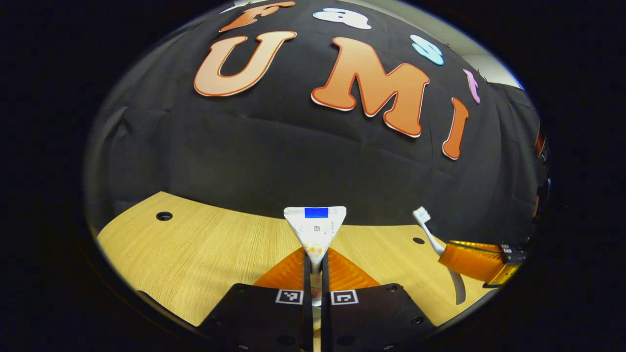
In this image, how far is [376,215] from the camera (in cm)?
53.4

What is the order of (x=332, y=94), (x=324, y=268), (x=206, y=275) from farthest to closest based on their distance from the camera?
(x=332, y=94) → (x=206, y=275) → (x=324, y=268)

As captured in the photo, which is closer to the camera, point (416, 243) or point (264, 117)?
point (264, 117)

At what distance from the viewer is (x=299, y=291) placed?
6.7 cm

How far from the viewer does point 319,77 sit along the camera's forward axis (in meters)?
0.346

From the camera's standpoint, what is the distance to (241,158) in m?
0.409

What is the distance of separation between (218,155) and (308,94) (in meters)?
0.323

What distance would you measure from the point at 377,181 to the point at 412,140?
0.203 m

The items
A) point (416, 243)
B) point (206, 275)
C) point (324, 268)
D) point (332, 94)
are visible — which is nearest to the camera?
point (324, 268)

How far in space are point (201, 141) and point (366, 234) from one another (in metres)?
0.645

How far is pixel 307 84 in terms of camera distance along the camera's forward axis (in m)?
0.352

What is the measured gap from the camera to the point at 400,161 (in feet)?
1.500

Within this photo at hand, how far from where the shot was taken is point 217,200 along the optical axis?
45.1cm

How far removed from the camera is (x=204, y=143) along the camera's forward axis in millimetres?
378

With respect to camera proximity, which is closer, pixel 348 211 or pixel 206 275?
pixel 206 275

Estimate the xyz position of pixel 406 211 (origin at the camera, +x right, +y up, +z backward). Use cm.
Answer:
(37.9, -14.7, -54.7)

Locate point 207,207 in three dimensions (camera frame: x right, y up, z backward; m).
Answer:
(-0.362, -0.106, -0.440)

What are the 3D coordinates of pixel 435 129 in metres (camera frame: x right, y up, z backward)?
(0.448, 0.211, -0.418)

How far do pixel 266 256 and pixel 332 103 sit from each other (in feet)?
1.553

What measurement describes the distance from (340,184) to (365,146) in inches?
5.96

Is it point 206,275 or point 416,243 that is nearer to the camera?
point 206,275

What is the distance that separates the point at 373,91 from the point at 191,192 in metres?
0.701

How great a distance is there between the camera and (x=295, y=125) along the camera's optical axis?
0.392 meters
